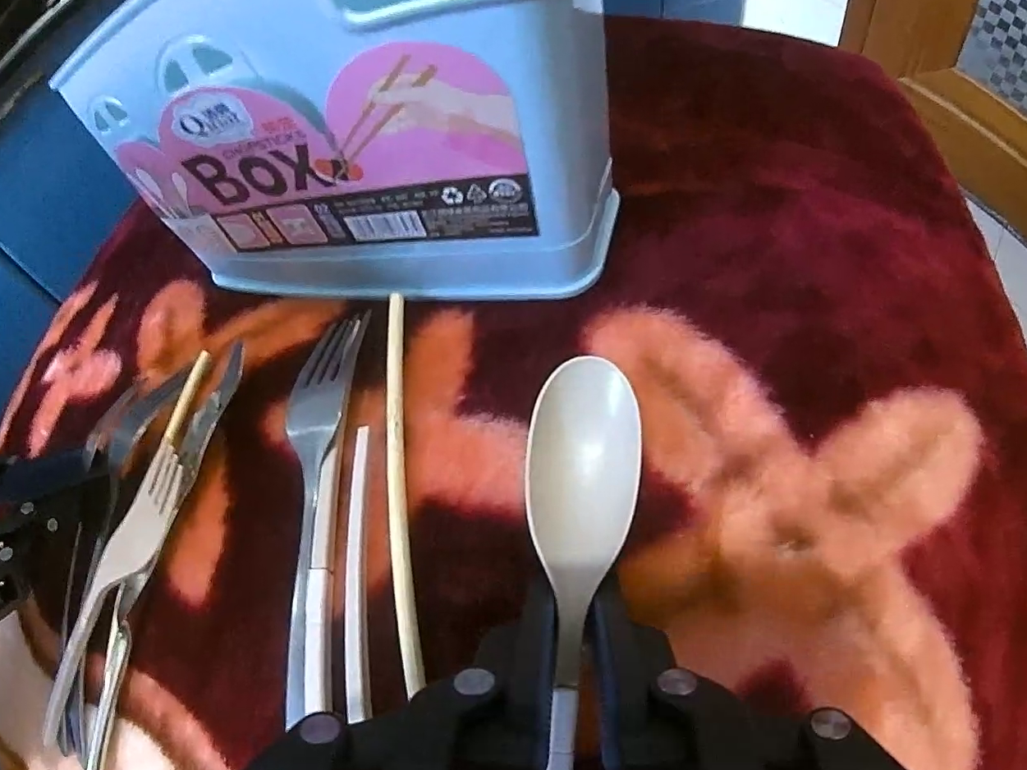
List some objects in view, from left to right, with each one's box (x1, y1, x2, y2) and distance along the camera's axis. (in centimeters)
1. wooden chopstick: [161, 350, 212, 447], 14.5 cm
2. metal fork: [286, 316, 366, 728], 14.1 cm
3. white plastic stick: [343, 426, 371, 723], 11.4 cm

